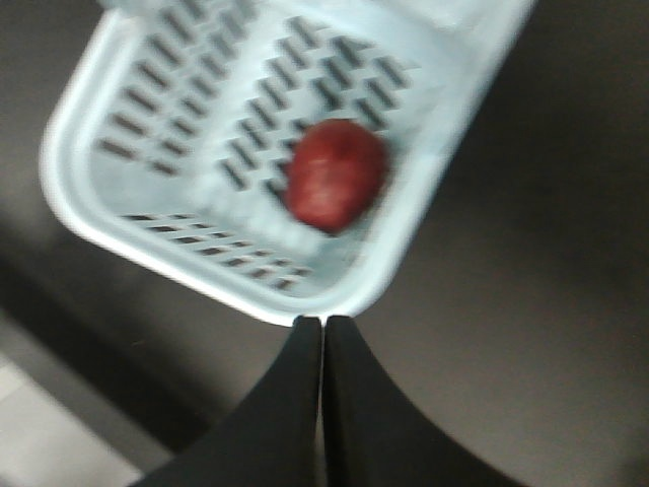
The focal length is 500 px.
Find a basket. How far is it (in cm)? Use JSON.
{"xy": [190, 98], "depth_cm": 34.9}
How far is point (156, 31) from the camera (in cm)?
28.6
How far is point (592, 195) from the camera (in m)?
0.40
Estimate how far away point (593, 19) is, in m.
0.40
